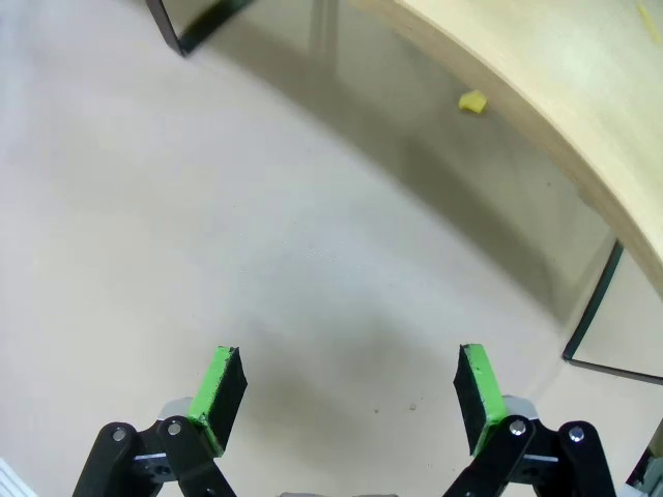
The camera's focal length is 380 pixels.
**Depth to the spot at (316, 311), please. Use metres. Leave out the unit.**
0.25

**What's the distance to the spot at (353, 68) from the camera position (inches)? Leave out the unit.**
10

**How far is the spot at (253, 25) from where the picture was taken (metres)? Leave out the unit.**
0.26

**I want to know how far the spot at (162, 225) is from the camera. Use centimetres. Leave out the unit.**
24

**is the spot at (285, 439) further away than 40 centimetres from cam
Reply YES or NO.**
NO

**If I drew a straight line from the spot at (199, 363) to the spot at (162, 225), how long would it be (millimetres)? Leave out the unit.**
100

